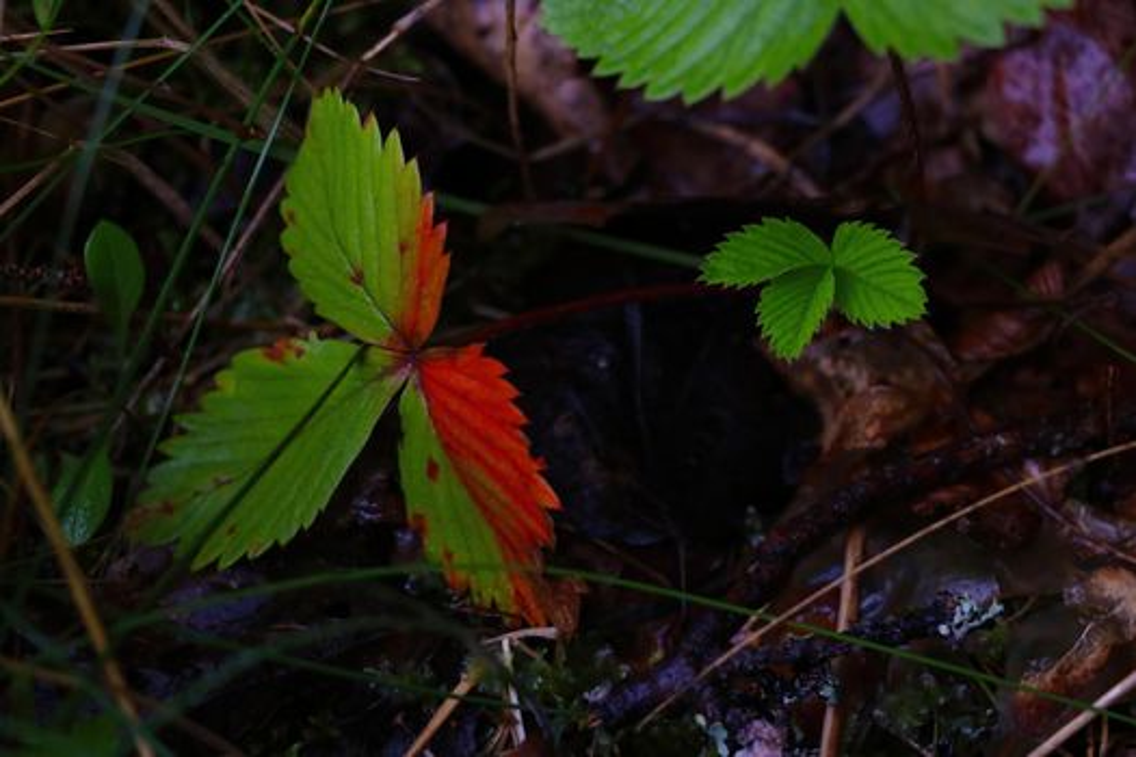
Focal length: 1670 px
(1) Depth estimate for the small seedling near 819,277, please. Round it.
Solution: 0.22 m
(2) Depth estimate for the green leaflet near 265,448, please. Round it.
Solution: 0.22 m
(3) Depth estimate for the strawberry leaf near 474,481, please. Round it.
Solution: 0.22 m
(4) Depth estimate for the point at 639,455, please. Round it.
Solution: 0.25 m
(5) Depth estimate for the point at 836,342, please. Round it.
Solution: 0.26 m
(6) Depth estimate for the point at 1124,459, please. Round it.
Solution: 0.23 m
